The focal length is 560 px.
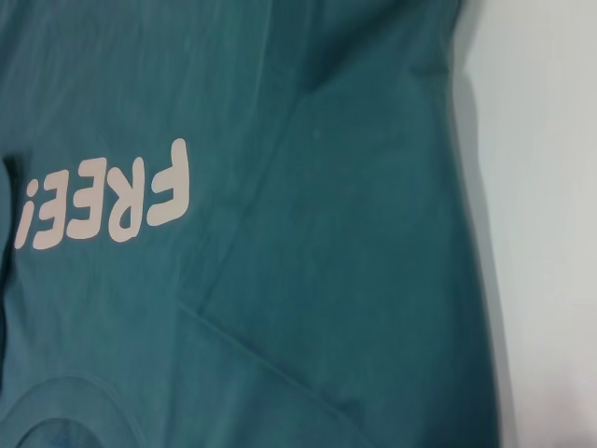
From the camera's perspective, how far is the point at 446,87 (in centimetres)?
23.2

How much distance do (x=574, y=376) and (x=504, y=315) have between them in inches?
1.16

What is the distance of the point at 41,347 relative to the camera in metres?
0.364

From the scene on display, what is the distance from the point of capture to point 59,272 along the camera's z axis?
0.371 m

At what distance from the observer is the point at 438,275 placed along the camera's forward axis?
21.8cm

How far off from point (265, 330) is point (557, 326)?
4.91 inches

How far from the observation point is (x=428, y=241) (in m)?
0.223

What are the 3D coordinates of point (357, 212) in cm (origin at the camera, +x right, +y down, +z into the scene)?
(2.3, -0.6, 24.5)

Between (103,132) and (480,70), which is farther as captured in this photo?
(103,132)

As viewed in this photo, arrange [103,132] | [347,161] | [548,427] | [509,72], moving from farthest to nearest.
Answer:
[103,132]
[347,161]
[509,72]
[548,427]

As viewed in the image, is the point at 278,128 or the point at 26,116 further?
the point at 26,116

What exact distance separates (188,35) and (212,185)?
4.00 inches

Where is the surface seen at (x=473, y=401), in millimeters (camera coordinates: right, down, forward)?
(61, 63, 205)

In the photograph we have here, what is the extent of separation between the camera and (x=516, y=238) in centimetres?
20.7

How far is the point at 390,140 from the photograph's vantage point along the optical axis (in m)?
0.241

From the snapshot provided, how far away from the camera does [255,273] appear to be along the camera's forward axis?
0.894 feet

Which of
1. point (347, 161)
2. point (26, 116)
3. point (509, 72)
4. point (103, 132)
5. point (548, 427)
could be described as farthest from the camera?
point (26, 116)

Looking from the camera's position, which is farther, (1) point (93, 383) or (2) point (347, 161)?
(1) point (93, 383)

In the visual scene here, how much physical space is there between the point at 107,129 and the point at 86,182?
3.8 centimetres

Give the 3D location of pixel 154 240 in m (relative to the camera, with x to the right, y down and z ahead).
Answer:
(-0.085, 0.008, 0.322)

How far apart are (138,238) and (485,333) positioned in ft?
0.679

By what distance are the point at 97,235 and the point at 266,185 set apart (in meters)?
0.136

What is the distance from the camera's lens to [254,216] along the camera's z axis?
0.281 metres
